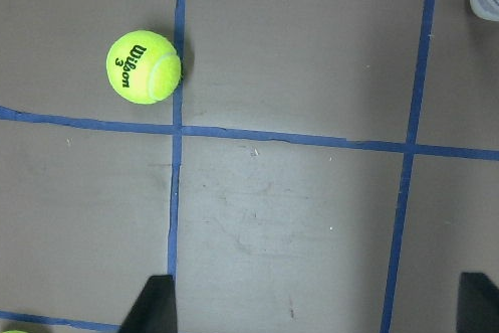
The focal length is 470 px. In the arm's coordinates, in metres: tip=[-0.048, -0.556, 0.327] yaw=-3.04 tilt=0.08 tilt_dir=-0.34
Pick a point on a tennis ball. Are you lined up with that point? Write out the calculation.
Tennis ball: at (144, 62)
Spot straight below the gripper: (323, 150)
Gap right in the picture: about -0.157 m
Gap up in the picture: about 0.087 m
Picture right, in the arm's axes = (cos(yaw), sin(yaw)) = (cos(-3.04), sin(-3.04)) = (-0.995, -0.101)
Picture up, in the arm's axes = (-sin(yaw), cos(yaw)) = (0.101, -0.995)
Move = gap right * picture right + gap up * picture up = -0.157 * (-0.995, -0.101) + 0.087 * (0.101, -0.995) = (0.165, -0.071) m
New position = tip + move = (-0.048, -0.556) + (0.165, -0.071) = (0.117, -0.627) m
Length of the move = sqrt(0.165^2 + (-0.071)^2) = 0.180 m
Lined up (within 0.02 m)? 0.180 >= 0.02, so no
